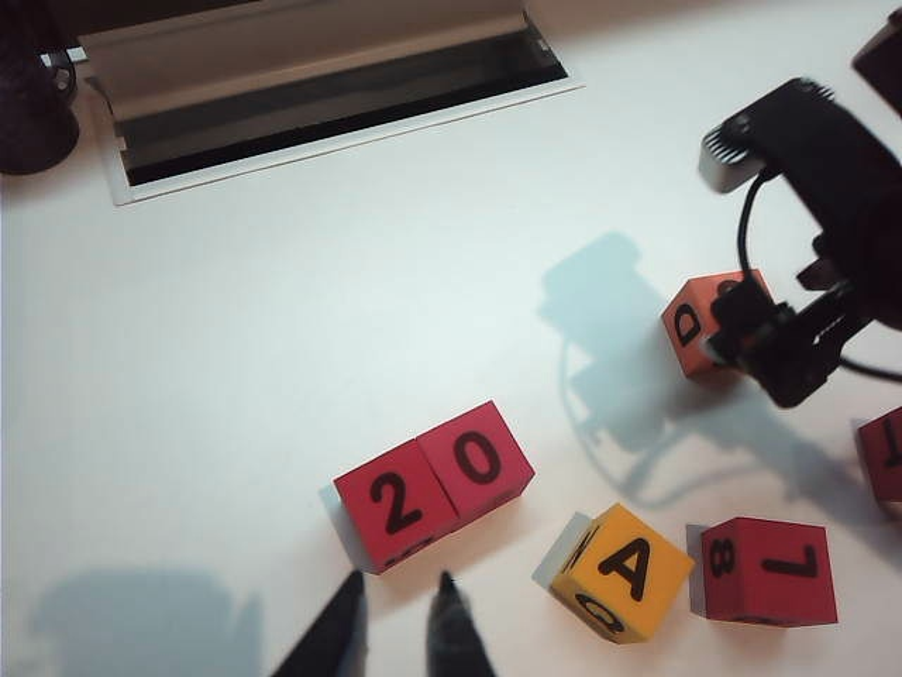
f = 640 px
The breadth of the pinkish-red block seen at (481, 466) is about 48 millimetres.
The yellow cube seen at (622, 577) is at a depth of 339 millimetres.
